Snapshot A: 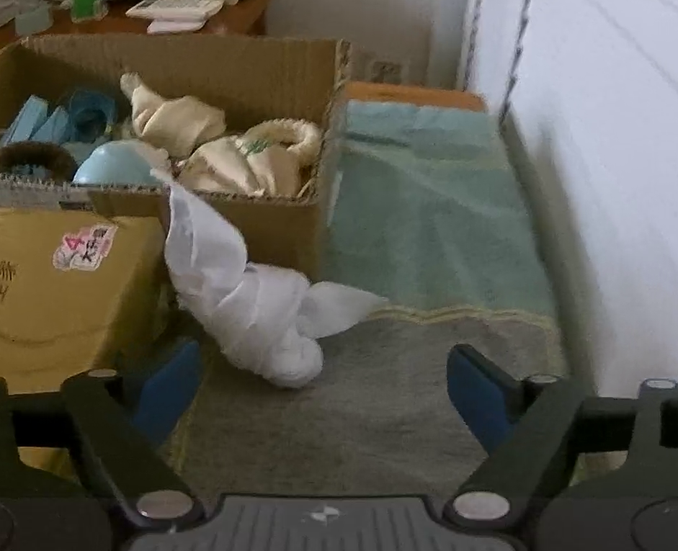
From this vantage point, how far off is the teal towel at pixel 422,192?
28.8 centimeters.
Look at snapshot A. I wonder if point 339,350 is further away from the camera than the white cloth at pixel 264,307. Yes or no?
Yes.
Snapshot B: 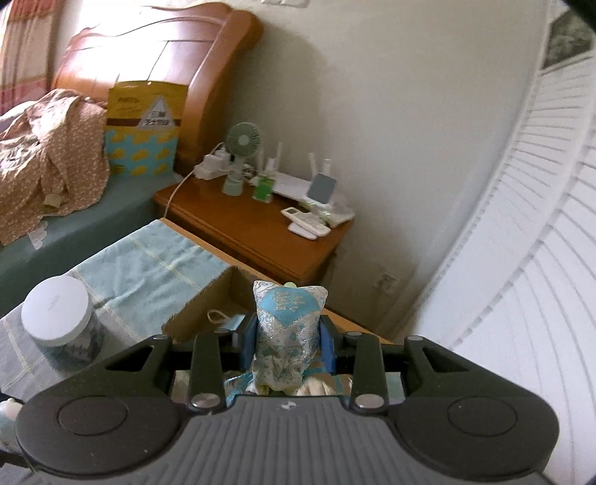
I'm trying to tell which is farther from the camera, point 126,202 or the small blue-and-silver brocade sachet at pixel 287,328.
Point 126,202.
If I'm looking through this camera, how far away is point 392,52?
60.8 centimeters.
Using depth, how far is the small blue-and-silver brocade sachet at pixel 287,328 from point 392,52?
85.0 centimeters.
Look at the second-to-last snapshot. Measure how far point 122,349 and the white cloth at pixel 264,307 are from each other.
5.0 centimeters.
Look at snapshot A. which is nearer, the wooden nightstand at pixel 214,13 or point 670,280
Point 670,280.
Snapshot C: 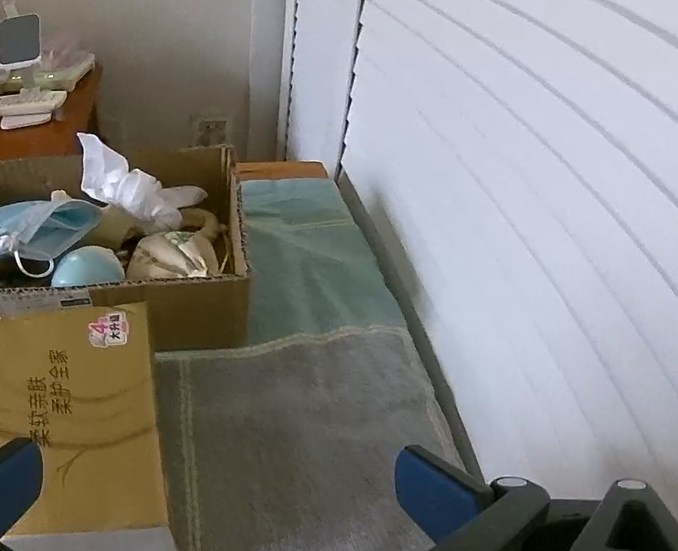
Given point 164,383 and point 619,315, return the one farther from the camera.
Point 164,383.
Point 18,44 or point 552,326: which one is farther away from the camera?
Point 18,44.
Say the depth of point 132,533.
18.8 centimeters.
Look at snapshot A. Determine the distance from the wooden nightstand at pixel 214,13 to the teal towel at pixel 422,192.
52.5 centimeters.
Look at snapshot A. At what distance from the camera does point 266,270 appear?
18.7 centimeters.
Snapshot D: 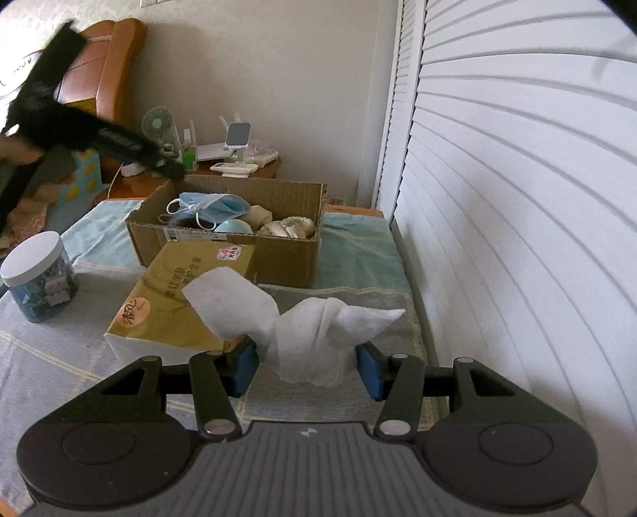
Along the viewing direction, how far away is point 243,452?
4.8 centimeters.
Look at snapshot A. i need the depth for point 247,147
24.9 centimeters.
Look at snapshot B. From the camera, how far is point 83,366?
25.1 centimeters.
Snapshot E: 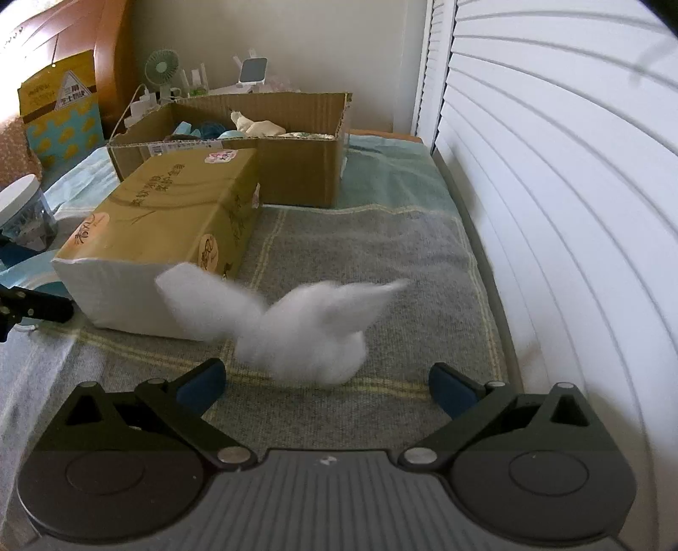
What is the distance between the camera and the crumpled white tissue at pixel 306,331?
11.9 centimeters.
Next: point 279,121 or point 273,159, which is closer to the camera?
Point 273,159.
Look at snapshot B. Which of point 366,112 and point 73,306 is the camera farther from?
Point 366,112.
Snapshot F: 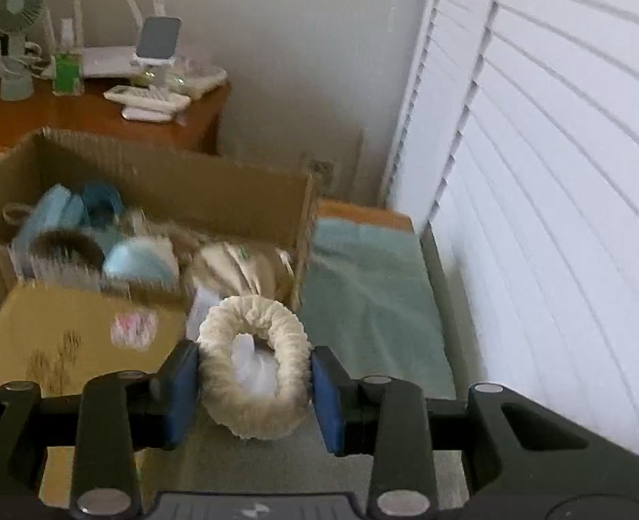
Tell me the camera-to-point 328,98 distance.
94.4 centimeters.
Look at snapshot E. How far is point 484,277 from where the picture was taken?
22.1 centimeters.
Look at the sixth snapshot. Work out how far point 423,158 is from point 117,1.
64.1 centimeters.
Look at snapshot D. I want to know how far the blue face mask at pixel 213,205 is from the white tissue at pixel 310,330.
25.5 centimeters.
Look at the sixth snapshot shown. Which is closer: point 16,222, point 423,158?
Point 16,222.
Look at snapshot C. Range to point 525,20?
24.3 centimeters.
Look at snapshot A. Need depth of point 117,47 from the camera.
28.4 centimeters.
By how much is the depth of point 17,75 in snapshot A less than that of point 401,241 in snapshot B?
57.2 centimeters.
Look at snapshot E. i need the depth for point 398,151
34.9 centimeters.
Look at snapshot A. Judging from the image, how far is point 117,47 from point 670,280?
31.3 centimeters.
